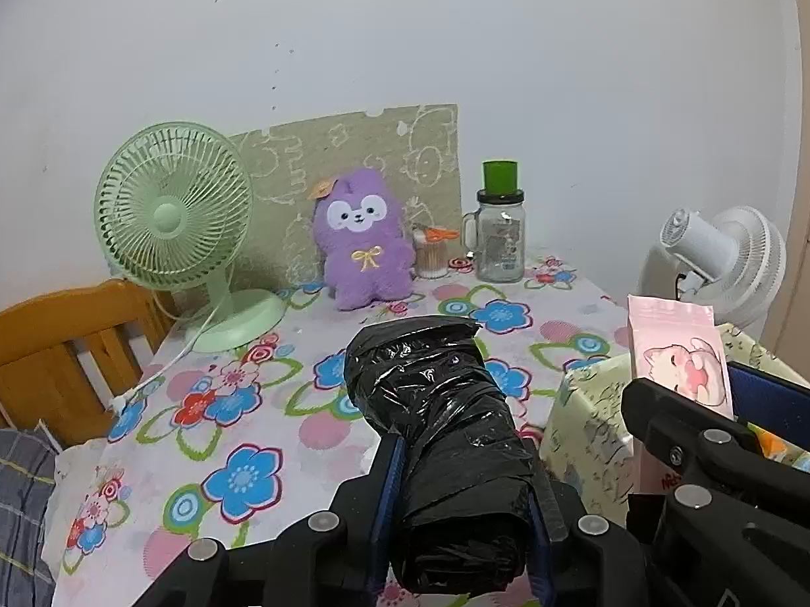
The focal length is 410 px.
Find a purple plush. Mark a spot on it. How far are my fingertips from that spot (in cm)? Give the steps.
Where the fingertips would meet: at (452, 447), depth ≈ 13.1 cm
Purple plush: at (359, 215), depth ≈ 56.5 cm
Ahead = object depth - fingertip depth = 56.5 - 13.1 = 43.4 cm
Right of the fingertips ≈ -13.8 cm
Down from the fingertips ≈ -22.0 cm
Straight-line distance = sqrt(ahead^2 + right^2 + down^2) = sqrt(43.4^2 + (-13.8)^2 + (-22.0)^2) = 50.6 cm
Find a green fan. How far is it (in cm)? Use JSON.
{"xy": [172, 197], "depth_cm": 35.5}
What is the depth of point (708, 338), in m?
0.131
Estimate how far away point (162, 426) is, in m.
0.373
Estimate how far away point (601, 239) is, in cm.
80.2
